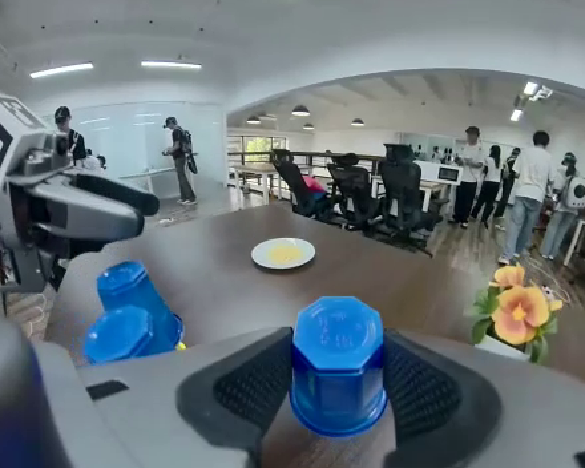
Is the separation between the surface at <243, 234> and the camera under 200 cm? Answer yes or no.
yes
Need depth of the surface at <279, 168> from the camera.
204.5 cm
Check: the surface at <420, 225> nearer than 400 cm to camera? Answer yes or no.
yes
